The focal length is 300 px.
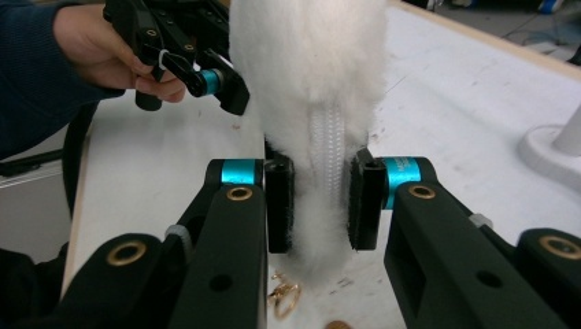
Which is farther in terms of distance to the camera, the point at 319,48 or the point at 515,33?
the point at 515,33

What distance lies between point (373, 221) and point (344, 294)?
10.3 cm

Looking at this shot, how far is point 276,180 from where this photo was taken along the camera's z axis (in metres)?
0.089

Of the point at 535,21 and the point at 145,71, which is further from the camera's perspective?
the point at 535,21

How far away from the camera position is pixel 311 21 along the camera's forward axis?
0.305 ft

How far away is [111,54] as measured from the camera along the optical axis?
9.34 inches

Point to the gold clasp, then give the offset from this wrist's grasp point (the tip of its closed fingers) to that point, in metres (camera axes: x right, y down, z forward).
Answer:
(285,295), offset (-0.011, 0.072, 0.065)

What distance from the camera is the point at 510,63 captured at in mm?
361

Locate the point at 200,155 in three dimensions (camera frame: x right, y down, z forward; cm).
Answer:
(-8.3, -0.8, 27.8)

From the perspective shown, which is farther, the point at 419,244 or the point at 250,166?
the point at 250,166

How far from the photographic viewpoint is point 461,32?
43.9 centimetres

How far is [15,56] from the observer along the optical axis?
0.232 m

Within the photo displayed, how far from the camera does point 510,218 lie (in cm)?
20.4

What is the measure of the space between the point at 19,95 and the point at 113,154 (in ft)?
0.273

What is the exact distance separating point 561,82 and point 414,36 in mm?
192

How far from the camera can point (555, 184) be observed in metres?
0.222

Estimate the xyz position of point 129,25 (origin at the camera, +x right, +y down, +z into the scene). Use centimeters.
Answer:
(-10.4, -9.0, 19.2)

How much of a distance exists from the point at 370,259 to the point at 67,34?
28.1 centimetres
